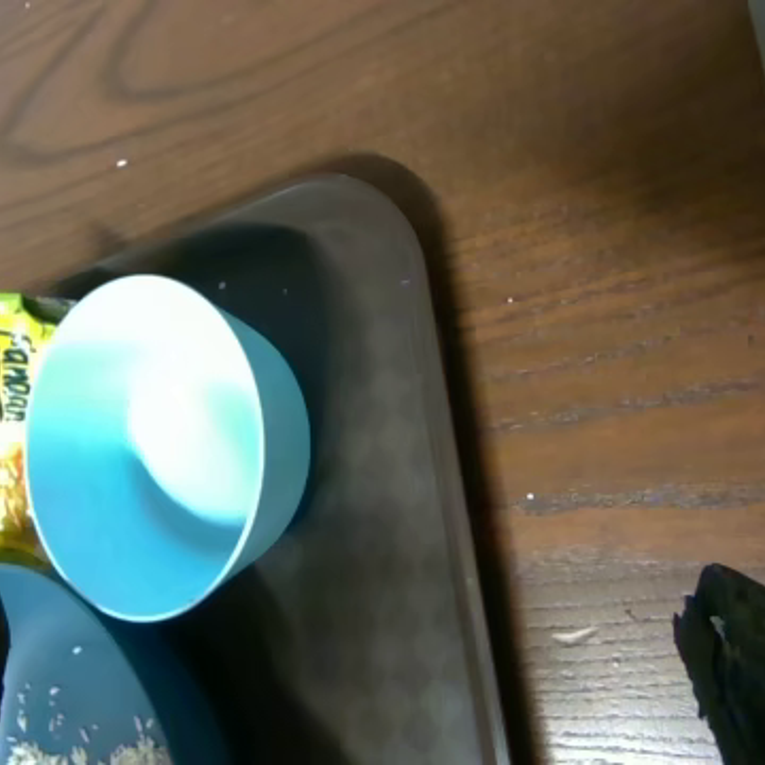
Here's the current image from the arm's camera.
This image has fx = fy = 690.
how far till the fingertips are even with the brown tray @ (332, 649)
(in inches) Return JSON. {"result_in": 4.4}
